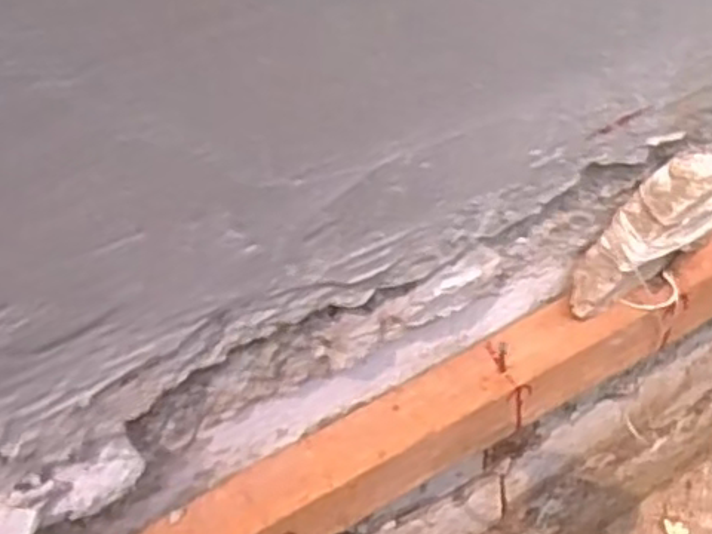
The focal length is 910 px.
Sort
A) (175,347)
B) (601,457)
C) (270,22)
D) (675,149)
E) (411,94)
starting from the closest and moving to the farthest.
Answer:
(270,22), (411,94), (175,347), (675,149), (601,457)

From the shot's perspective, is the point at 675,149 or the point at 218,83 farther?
the point at 675,149

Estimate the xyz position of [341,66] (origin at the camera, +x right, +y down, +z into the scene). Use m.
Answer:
(-0.002, -0.058, 0.274)

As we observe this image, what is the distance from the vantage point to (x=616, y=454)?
717 mm

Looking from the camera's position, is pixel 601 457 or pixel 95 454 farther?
pixel 601 457

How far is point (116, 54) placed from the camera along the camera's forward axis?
0.240 meters

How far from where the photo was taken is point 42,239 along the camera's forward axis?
270mm

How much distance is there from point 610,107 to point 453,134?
0.074 metres

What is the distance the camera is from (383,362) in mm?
425

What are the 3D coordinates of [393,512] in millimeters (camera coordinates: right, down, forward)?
(25, 155, 562)

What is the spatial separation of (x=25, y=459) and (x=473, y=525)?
0.407 m

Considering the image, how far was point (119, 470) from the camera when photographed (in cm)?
36.0

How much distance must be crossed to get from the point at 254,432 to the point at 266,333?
0.080m

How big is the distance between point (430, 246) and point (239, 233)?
86mm

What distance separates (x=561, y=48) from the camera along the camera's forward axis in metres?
0.313

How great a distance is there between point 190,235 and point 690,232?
0.764 ft

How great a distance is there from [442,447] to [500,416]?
34 mm

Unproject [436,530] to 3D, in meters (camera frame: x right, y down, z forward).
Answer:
(0.059, 0.188, 0.633)

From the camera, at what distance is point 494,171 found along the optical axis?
34.9 cm

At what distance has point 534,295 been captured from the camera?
44.9 cm

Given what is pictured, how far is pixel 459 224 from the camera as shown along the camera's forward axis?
362mm

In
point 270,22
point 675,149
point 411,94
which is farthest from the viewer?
point 675,149
